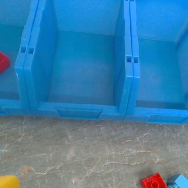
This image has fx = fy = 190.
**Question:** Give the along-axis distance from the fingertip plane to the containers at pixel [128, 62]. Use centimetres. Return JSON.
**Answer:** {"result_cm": 21.6}

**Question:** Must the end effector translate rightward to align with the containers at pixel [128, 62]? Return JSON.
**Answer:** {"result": true}

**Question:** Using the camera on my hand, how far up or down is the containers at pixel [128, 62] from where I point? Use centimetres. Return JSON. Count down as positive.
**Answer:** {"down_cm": -2.0}

